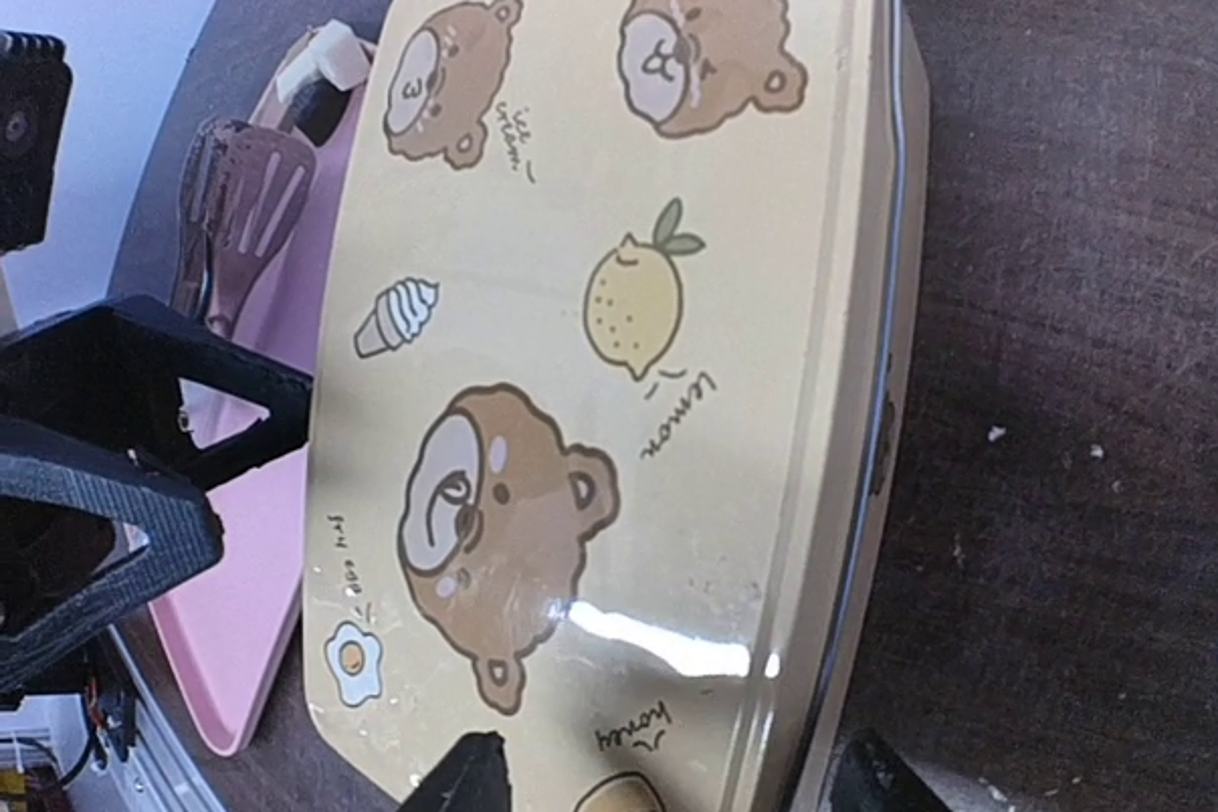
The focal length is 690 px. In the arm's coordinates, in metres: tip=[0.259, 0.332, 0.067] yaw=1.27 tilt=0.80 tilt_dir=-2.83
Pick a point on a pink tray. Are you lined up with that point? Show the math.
Pink tray: pixel (227, 625)
Where the gripper would land if it went straight down: (671, 764)
Error right in the picture ≈ -0.261 m
Error up in the picture ≈ -0.008 m, ignoring height (the point only appears above the landing spot because of the viewpoint)
Picture right, in the arm's axes = (cos(yaw), sin(yaw)) = (cos(1.27), sin(1.27)) = (0.296, 0.955)
Picture up, in the arm's axes = (-sin(yaw), cos(yaw)) = (-0.955, 0.296)
Move = error right · picture right + error up · picture up = -0.261 · (0.296, 0.955) + (-0.008) · (-0.955, 0.296) = (-0.070, -0.252) m
Target = tip + move = (0.259, 0.332) + (-0.070, -0.252) = (0.189, 0.080) m
Length of the move = √((-0.070)² + (-0.252)²) = 0.262 m
Lined up (within 0.02 m)? 0.262 ≥ 0.02, so no
